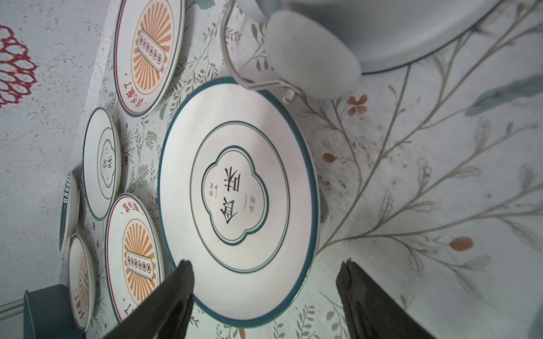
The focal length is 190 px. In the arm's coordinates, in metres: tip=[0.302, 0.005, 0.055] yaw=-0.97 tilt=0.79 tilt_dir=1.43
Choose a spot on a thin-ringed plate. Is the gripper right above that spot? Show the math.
Thin-ringed plate: pixel (238, 193)
Spot straight below the gripper: (296, 252)
Offset right in the image ~ -0.061 m
Offset up in the image ~ 0.030 m
Image right, in the arm's axes = (cos(yaw), sin(yaw)) = (cos(-0.97), sin(-0.97)) = (0.565, -0.825)
Image up, in the arm's axes = (-sin(yaw), cos(yaw)) = (0.825, 0.565)
Move = offset right * image right + offset up * image up = -0.061 * (0.565, -0.825) + 0.030 * (0.825, 0.565) = (-0.010, 0.067) m
New position = tip + move = (0.302, 0.005) + (-0.010, 0.067) = (0.292, 0.072) m
Distance to move = sqrt((-0.010)**2 + 0.067**2) = 0.068 m
Lined up (within 0.02 m)? 0.068 >= 0.02, so no
